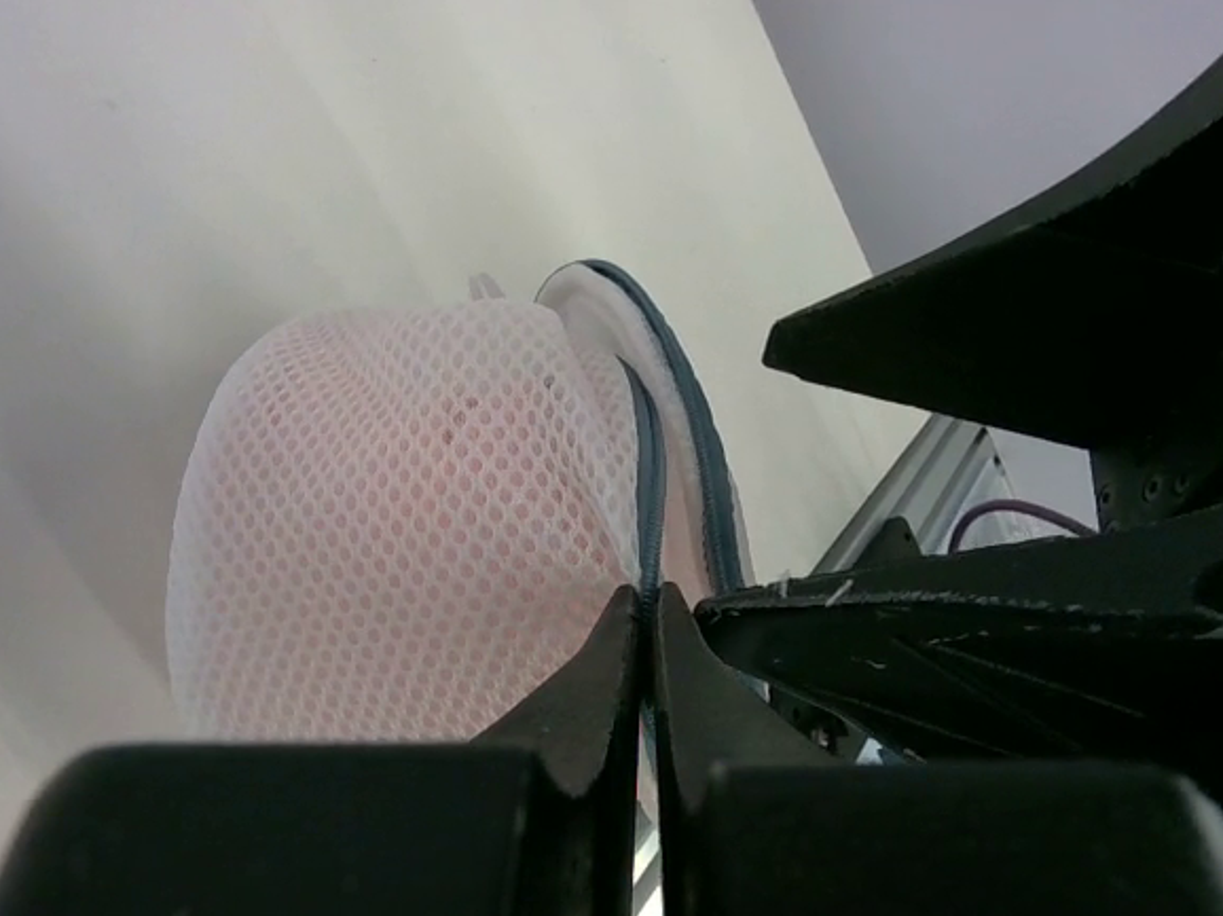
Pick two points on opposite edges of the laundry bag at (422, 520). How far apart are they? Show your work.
Actual size ≈ 11.3 cm
Endpoints: (170, 570), (722, 461)
Size in the image = √((722 - 170)² + (570 - 461)²) = 563 px
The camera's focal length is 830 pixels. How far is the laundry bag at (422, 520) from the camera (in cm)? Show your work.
Depth = focal length · actual size / size in the image = 830 · 11.3 / 563 = 16.7 cm
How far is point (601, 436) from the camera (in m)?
0.15
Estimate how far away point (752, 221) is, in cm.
51.9
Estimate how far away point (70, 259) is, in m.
0.24
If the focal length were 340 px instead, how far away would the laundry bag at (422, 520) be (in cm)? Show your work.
Depth = focal length · actual size / size in the image = 340 · 11.3 / 563 = 6.8 cm
